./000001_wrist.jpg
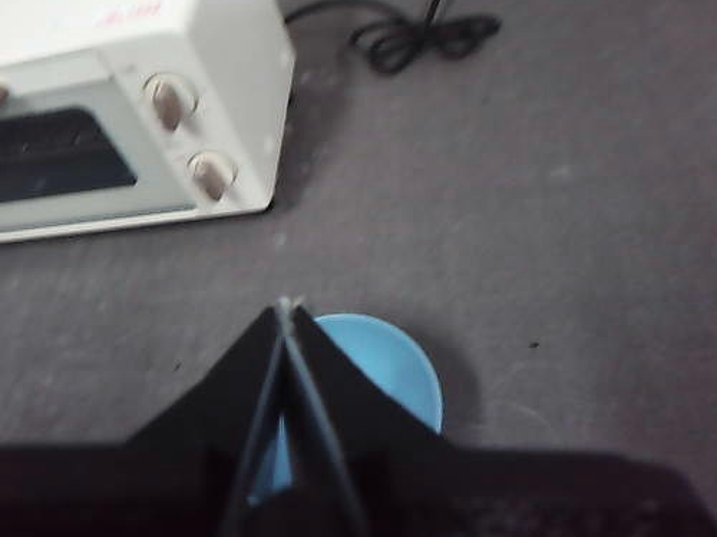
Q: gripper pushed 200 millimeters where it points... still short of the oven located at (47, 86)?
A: yes
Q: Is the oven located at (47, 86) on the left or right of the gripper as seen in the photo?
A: left
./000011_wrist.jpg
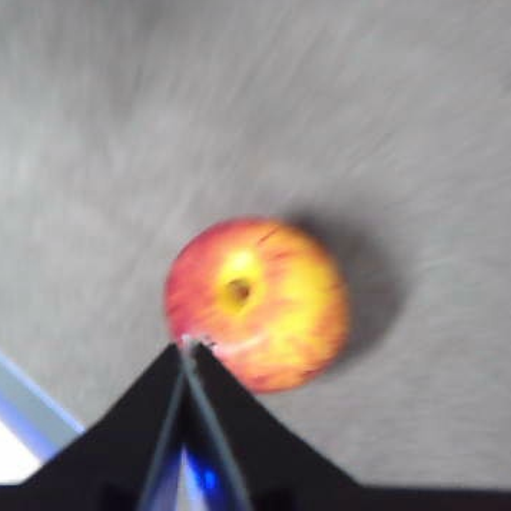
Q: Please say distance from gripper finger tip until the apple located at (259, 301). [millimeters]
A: 124 millimeters
